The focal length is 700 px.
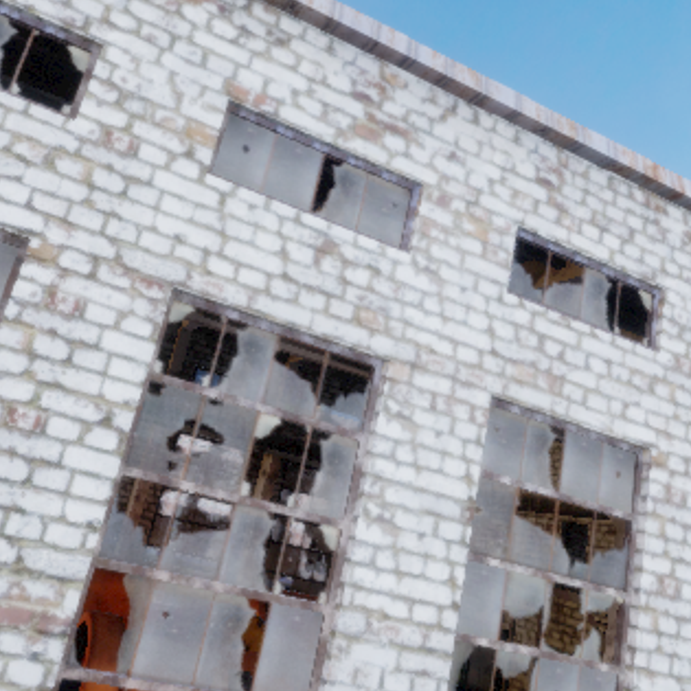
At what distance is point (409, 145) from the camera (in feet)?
31.6

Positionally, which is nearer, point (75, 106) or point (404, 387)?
point (75, 106)

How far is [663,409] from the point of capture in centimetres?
1105

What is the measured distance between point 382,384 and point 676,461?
5.01 meters

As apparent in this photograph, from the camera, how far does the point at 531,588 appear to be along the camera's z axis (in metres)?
23.9

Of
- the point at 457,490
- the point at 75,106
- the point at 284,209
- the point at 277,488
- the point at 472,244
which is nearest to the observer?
the point at 75,106

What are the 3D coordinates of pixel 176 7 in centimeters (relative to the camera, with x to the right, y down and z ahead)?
(-212, -422, 836)

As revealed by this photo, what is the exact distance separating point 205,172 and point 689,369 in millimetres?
8072

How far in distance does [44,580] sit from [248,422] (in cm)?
1920

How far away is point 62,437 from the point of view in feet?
23.4

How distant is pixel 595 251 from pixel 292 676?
8.08 meters

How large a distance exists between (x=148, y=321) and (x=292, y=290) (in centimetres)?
182

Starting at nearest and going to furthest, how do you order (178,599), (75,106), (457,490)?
1. (75,106)
2. (457,490)
3. (178,599)

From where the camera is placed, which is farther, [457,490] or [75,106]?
[457,490]

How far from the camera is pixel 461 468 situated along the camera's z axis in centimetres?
929

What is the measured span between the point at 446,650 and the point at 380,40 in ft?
25.7

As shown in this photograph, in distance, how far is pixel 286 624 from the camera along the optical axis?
22.1m

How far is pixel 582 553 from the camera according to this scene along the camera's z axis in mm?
33460

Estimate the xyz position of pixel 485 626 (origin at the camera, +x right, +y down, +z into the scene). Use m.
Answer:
(4.97, 10.10, 26.68)

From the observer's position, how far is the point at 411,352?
9.20m

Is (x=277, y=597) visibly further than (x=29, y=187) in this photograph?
Yes

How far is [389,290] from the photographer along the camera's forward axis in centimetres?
917

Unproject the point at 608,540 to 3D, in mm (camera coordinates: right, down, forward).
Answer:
(8292, 6148, 23637)
